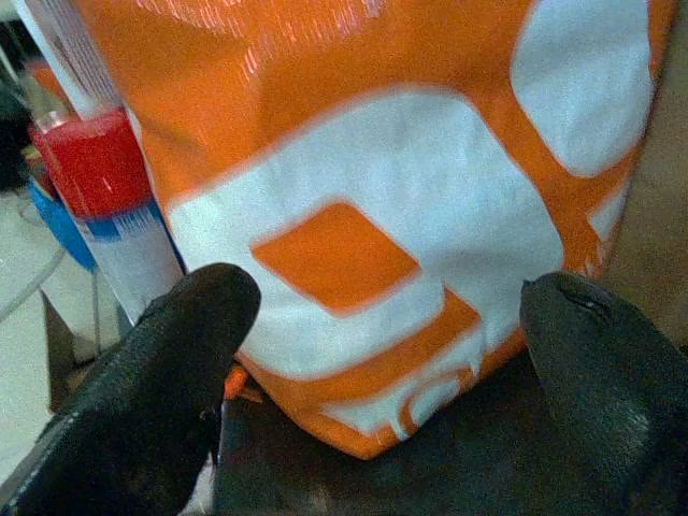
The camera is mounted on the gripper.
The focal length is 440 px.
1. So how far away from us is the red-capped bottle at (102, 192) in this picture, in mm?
294
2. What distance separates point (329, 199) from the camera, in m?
0.216
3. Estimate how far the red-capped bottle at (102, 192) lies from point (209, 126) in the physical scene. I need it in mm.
137
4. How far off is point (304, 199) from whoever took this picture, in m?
0.214
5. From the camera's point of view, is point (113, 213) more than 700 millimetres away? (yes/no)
no
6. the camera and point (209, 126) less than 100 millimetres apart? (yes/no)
no
